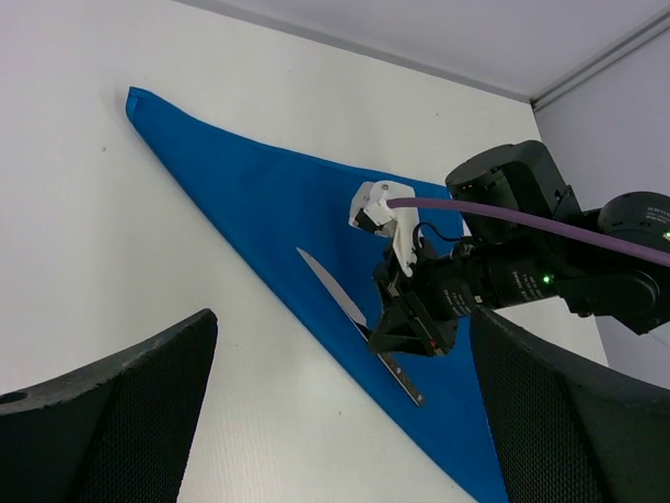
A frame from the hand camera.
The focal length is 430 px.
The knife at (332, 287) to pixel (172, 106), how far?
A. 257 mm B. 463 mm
A. 257 mm
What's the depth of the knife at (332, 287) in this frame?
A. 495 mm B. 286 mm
A. 495 mm
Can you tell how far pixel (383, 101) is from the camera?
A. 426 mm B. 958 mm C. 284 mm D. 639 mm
D. 639 mm
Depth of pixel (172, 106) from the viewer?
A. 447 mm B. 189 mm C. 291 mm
A. 447 mm
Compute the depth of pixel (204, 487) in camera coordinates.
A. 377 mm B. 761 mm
A. 377 mm
